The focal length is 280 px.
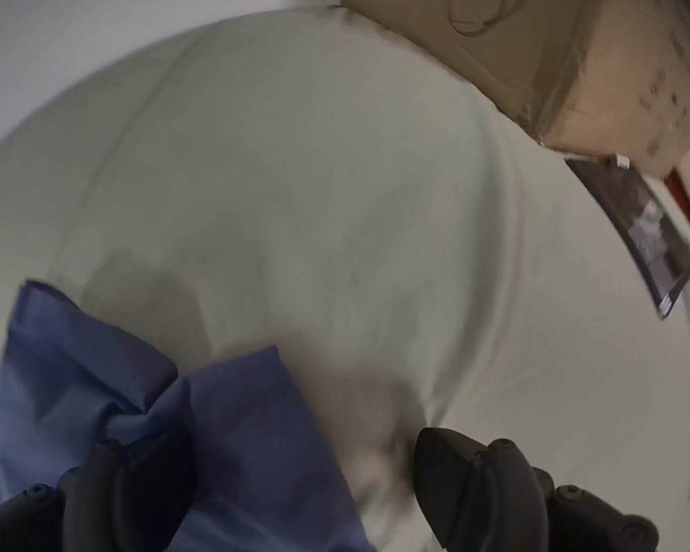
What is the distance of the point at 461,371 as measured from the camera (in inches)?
3.78

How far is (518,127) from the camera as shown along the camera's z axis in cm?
18.3

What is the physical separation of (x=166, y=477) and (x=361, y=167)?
0.506 ft

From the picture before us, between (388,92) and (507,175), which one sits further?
(388,92)

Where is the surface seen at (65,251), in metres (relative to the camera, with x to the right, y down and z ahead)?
(-0.153, -0.020, 0.104)

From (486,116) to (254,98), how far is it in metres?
0.17

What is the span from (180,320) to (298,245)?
0.183 feet

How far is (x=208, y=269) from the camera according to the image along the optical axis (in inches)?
4.13

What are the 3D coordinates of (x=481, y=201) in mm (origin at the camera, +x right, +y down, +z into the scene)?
(72, -40, 136)

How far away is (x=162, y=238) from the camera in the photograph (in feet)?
0.36

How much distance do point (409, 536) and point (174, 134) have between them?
0.790 ft

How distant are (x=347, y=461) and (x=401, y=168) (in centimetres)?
13.4

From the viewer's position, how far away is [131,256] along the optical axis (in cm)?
10.5

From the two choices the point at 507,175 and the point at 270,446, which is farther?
the point at 507,175

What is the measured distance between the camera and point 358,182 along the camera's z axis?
0.434 feet

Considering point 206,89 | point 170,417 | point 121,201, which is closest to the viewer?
point 170,417

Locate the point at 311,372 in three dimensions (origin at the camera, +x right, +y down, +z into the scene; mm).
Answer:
(-11, 33, 91)

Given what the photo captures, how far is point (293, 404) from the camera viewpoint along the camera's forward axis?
88 millimetres

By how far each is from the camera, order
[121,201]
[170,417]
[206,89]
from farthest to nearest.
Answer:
[206,89], [121,201], [170,417]

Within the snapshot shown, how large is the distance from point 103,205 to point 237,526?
0.18m

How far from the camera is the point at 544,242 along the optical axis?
0.424 ft

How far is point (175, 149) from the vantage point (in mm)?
140
